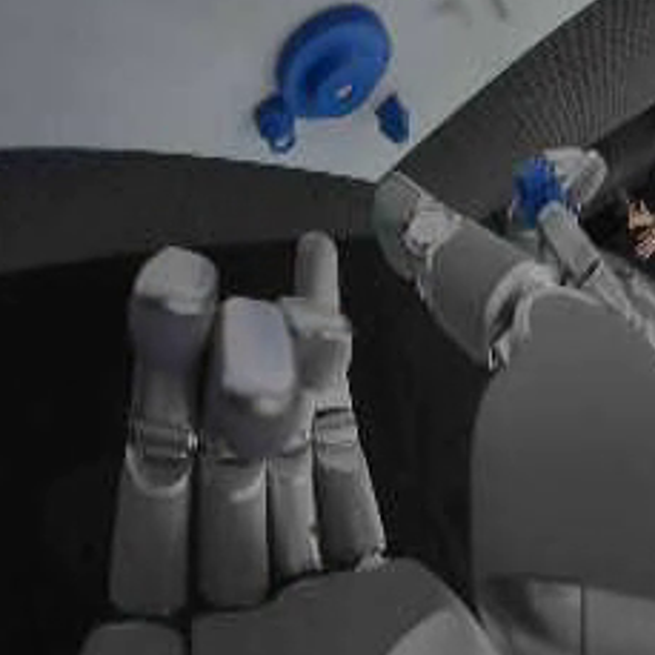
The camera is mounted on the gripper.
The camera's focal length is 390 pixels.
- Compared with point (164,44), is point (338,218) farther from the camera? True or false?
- true
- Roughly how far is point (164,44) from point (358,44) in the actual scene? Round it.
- about 9 centimeters
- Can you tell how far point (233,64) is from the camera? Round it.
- about 16 centimeters
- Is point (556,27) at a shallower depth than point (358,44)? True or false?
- false
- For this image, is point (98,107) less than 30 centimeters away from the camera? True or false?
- true
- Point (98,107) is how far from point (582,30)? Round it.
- about 33 centimeters
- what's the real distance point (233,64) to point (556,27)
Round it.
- about 23 centimeters
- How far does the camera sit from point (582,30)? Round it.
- about 23 centimeters
